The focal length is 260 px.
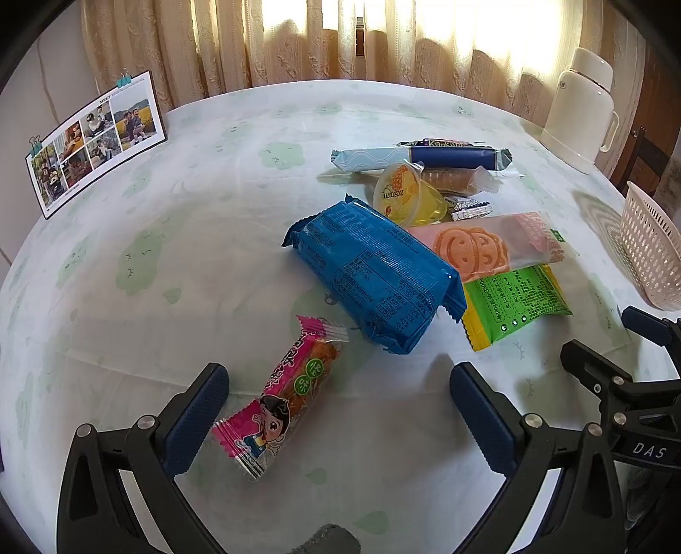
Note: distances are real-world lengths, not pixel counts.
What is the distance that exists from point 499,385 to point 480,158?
0.138 meters

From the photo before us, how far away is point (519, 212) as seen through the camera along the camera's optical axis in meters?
0.184

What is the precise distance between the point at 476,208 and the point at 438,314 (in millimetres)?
84

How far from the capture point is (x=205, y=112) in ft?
1.111

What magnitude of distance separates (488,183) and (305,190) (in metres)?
0.136

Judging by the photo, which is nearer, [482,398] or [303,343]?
[482,398]

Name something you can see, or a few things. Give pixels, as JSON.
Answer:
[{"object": "clipped photo card", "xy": [96, 141]}]

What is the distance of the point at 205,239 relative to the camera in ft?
0.535

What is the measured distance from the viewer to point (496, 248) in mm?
127

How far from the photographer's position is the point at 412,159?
15.0 centimetres

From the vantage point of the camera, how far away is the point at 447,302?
11.2 cm

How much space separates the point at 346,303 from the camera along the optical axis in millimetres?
119

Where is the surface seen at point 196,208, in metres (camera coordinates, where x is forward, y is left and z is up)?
(0.186, 0.117, 0.067)

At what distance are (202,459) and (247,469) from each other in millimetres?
30

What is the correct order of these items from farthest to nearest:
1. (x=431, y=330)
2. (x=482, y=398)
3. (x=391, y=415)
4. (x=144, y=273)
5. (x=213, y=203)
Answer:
(x=213, y=203), (x=144, y=273), (x=431, y=330), (x=391, y=415), (x=482, y=398)

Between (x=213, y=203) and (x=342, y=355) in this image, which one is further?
(x=213, y=203)

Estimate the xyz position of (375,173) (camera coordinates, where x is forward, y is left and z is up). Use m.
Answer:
(0.205, -0.031, 0.098)

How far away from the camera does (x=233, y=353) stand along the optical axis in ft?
0.386
